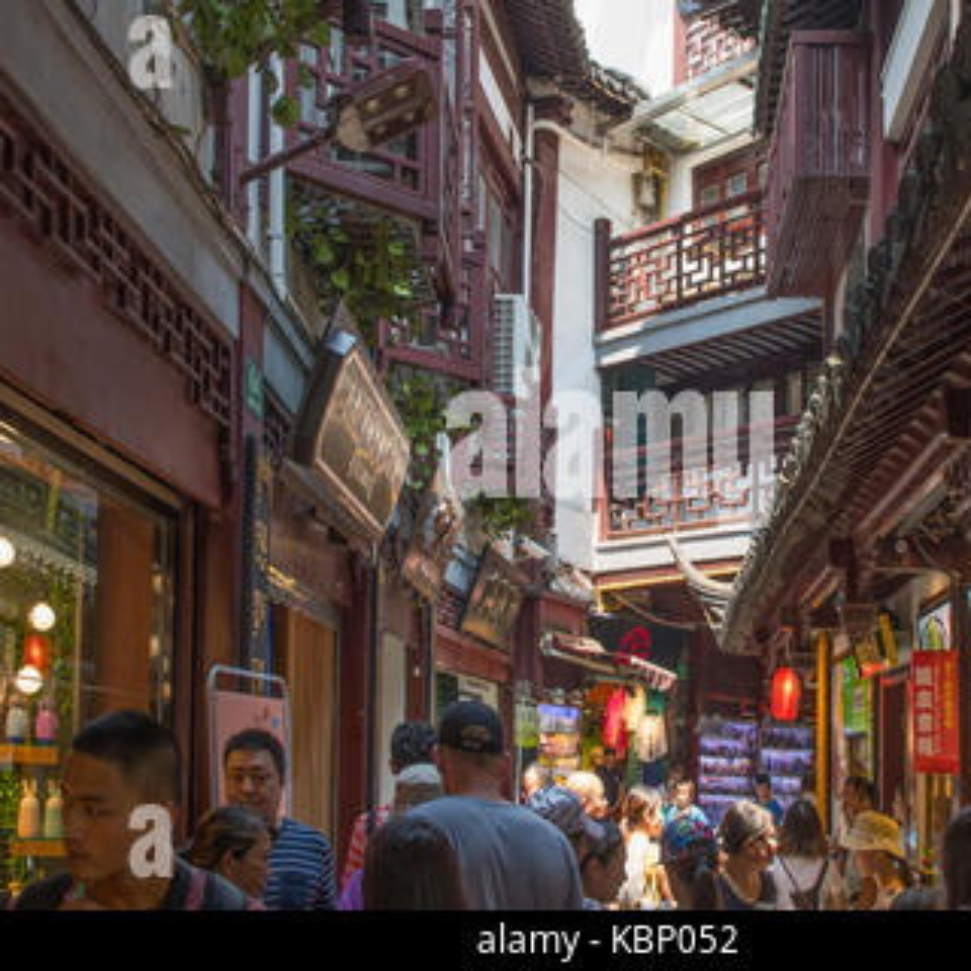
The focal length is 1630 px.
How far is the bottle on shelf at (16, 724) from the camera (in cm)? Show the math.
Opposite edges: (20, 699), (16, 743)
Actual size: about 15.8 cm
Size in pixels = sqrt((20 - 16)^2 + (743 - 699)^2) = 44 px
Distance from the camera = focal length * actual size / size in pixels = 1630 * 15.8 / 44 = 585.3 cm
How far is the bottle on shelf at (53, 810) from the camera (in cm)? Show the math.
Opposite edges: (54, 781), (52, 838)
Actual size: about 20.9 cm
Size in pixels = sqrt((54 - 52)^2 + (838 - 781)^2) = 57 px
Distance from the camera = focal length * actual size / size in pixels = 1630 * 20.9 / 57 = 597.7 cm
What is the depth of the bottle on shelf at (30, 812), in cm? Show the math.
Opposite edges: (28, 779), (28, 839)
Actual size: about 21.3 cm
Size in pixels = 839 - 779 = 60 px
Distance from the camera = focal length * actual size / size in pixels = 1630 * 21.3 / 60 = 578.6 cm
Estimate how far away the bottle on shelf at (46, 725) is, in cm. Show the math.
Opposite edges: (47, 703), (44, 743)
Actual size: about 15.2 cm
Size in pixels = sqrt((47 - 44)^2 + (743 - 703)^2) = 40 px
Distance from the camera = focal length * actual size / size in pixels = 1630 * 15.2 / 40 = 619.4 cm
